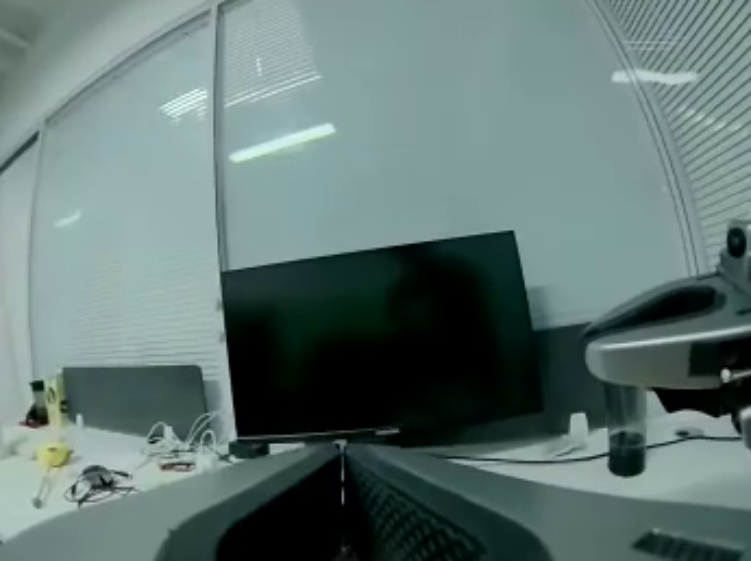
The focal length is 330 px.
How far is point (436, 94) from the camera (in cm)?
80.0
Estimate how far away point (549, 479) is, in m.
0.49
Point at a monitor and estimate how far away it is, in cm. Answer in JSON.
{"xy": [414, 338], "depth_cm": 60.4}
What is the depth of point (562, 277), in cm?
68.2
